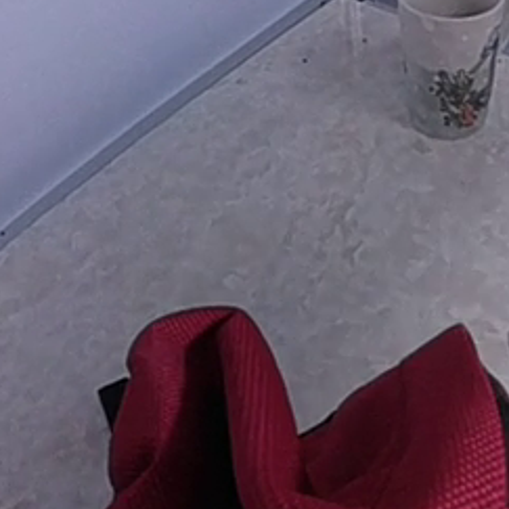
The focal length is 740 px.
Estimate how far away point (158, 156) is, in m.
0.706
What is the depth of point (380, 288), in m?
0.578
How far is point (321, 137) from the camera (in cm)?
70.9
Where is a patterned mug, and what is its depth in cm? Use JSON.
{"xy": [455, 51], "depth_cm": 61.1}
